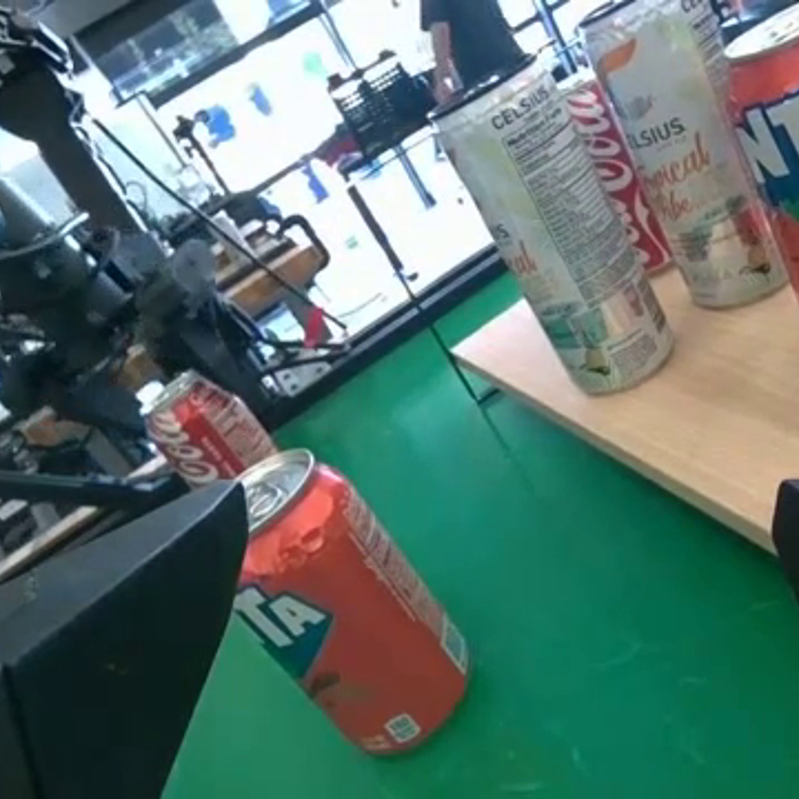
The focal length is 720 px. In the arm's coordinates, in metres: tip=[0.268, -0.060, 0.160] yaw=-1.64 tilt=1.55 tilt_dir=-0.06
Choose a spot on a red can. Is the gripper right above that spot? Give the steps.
Red can: pixel (338, 609)
Going straight down, the gripper lands: below the image
Error right in the image ~ -0.101 m
Error up in the image ~ 0.120 m
Image right, in the arm's axes = (cos(yaw), sin(yaw)) = (cos(-1.64), sin(-1.64)) = (-0.069, -0.998)
Image up, in the arm's axes = (-sin(yaw), cos(yaw)) = (0.998, -0.069)
Move = error right * image right + error up * image up = -0.101 * (-0.069, -0.998) + 0.120 * (0.998, -0.069) = (0.127, 0.093) m
New position = tip + move = (0.268, -0.060) + (0.127, 0.093) = (0.395, 0.033) m
Distance to move = sqrt(0.127**2 + 0.093**2) = 0.157 m
Lined up (within 0.02 m)? 0.157 >= 0.02, so no
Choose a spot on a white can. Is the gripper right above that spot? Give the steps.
White can: pixel (504, 129)
Going straight down, the gripper lands: below the image
Error right in the image ~ 0.032 m
Error up in the image ~ 0.218 m
Image right, in the arm's axes = (cos(yaw), sin(yaw)) = (cos(-1.64), sin(-1.64)) = (-0.069, -0.998)
Image up, in the arm's axes = (-sin(yaw), cos(yaw)) = (0.998, -0.069)
Move = error right * image right + error up * image up = 0.032 * (-0.069, -0.998) + 0.218 * (0.998, -0.069) = (0.215, -0.047) m
New position = tip + move = (0.268, -0.060) + (0.215, -0.047) = (0.483, -0.107) m
Distance to move = sqrt(0.215**2 + (-0.047)**2) = 0.220 m
Lined up (within 0.02 m)? 0.220 >= 0.02, so no
